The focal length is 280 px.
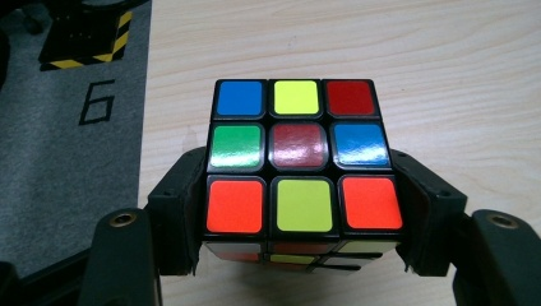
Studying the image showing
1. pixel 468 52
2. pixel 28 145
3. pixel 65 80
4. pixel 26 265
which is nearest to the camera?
pixel 468 52

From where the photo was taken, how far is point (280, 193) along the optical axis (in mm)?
72

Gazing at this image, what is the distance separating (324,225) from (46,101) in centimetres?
137.9

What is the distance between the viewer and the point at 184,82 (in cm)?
19.9

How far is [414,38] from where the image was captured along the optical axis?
0.210 metres

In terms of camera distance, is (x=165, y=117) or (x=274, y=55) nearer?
(x=165, y=117)

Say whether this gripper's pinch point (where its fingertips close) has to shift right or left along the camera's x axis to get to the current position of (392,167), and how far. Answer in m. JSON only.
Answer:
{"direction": "right", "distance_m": 0.024}

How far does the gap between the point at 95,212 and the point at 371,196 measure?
961 millimetres

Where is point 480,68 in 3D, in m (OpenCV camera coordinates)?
(0.146, -0.059, 0.192)

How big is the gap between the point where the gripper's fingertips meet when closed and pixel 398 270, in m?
0.072

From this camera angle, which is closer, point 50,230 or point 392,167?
point 392,167

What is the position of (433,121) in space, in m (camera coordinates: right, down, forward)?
(0.101, -0.020, 0.171)

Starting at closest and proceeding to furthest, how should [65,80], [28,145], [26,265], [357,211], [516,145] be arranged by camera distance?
[357,211], [516,145], [26,265], [28,145], [65,80]

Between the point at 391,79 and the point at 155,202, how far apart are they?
17.9cm

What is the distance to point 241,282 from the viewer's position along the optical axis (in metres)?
0.130

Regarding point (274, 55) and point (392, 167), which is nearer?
point (392, 167)

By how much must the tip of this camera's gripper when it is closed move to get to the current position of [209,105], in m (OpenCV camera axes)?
(-0.050, -0.040, 0.073)

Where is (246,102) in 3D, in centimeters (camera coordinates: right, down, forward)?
(-0.7, -1.6, 8.8)

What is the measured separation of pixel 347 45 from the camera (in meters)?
0.210

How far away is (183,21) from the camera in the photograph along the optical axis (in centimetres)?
23.6

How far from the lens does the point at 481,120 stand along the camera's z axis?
0.170 m

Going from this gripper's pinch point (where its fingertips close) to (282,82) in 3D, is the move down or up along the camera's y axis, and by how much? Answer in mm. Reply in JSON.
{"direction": "up", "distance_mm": 31}

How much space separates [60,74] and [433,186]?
147.1 centimetres

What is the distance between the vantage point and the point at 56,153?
3.141 ft

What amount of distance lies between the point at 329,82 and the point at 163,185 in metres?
0.058

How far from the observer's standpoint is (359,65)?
0.198 meters

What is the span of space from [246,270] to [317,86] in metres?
0.094
